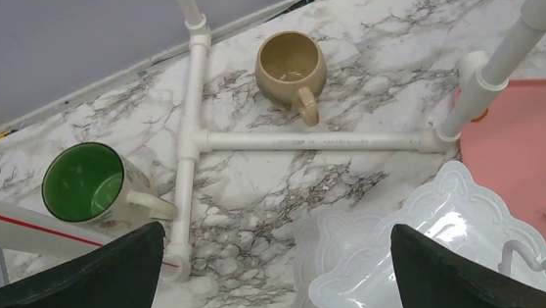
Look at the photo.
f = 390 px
1. Starting from the middle of the photo, should the arm slide right or left to avoid the green-lined mug at [93, 188]?
Right
2. In pixel coordinates where y counts downward from the top row, which of the green-lined mug at [93, 188] or the tan mug at [292, 73] has the larger y value?
The green-lined mug
3. The arm must reach the green-lined mug at [93, 188], starting from the tan mug at [292, 73]; which direction across the image is that, right or left?
Left
